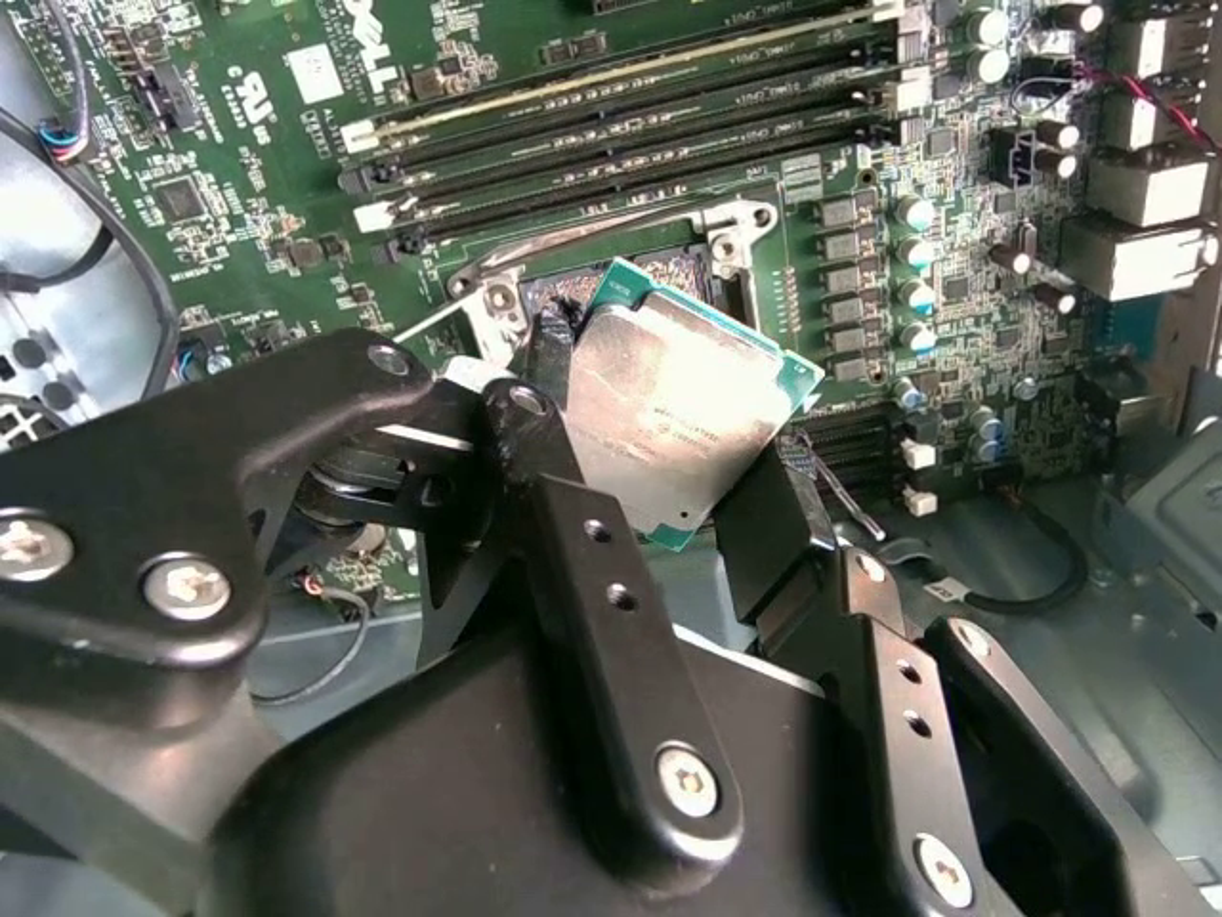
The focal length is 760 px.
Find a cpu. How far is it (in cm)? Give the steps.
Position in the image: (667, 411)
Opposite edges: (570, 363), (752, 462)
Size in the image = √((752 - 570)² + (462 - 363)²) = 207 px
True size ≈ 4.0 cm
Depth = focal length · true size / size in the image = 760 · 4.0 / 207 = 14.7 cm
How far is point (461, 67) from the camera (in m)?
0.206
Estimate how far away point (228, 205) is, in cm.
22.4
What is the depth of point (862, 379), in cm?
25.4
